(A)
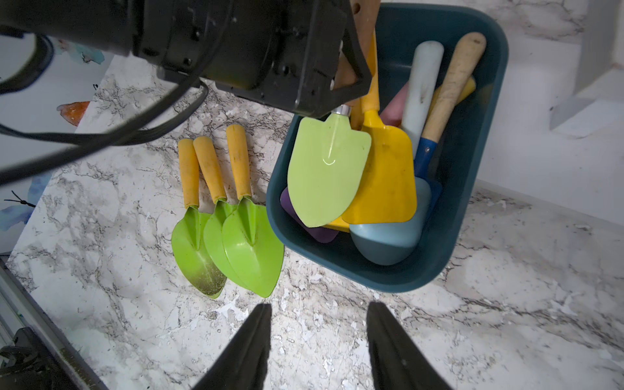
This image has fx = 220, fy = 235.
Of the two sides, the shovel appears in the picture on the left.
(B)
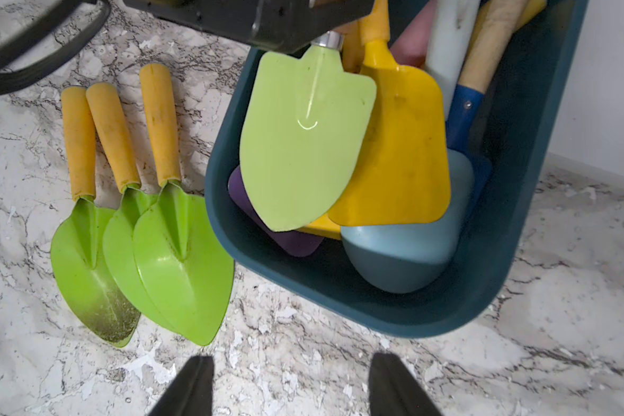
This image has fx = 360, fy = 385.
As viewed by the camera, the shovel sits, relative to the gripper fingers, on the left.
